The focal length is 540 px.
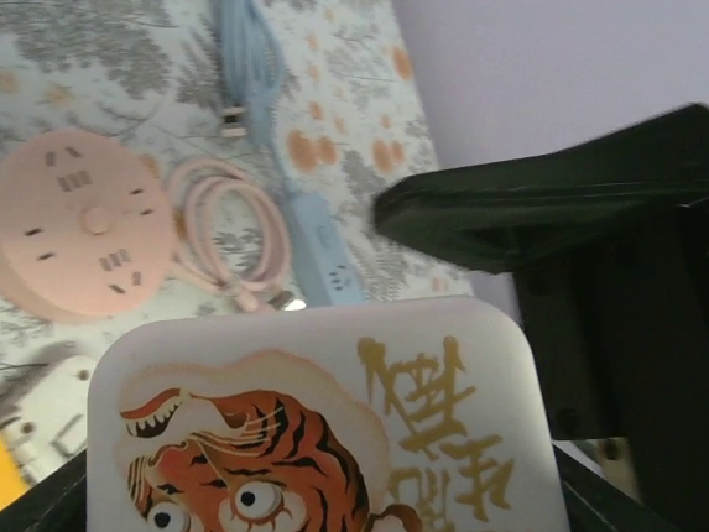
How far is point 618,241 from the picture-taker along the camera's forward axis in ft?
0.501

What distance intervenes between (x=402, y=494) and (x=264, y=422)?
1.8 centimetres

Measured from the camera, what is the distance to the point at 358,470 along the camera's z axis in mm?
61

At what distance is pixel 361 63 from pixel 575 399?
1.750 ft

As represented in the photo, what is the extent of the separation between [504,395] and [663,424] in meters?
0.096

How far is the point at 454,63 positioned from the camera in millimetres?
747

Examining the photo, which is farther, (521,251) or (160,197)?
(160,197)

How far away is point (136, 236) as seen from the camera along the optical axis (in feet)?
0.951

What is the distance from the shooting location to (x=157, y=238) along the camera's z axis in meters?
0.302

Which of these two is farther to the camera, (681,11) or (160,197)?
(681,11)

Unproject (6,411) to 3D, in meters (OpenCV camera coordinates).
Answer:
(-0.166, 0.069, 0.241)

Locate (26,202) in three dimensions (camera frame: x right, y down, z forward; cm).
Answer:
(-15.7, -3.1, 24.2)

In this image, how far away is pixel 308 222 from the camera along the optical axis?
42.5cm

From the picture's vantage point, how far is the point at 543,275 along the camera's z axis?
16.5 centimetres

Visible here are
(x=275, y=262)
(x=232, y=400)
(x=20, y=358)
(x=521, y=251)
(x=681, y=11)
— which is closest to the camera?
(x=232, y=400)

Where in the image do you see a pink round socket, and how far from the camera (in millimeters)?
[78, 223], 262 millimeters

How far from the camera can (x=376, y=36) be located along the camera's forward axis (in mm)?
659

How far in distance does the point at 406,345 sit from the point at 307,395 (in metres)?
0.013
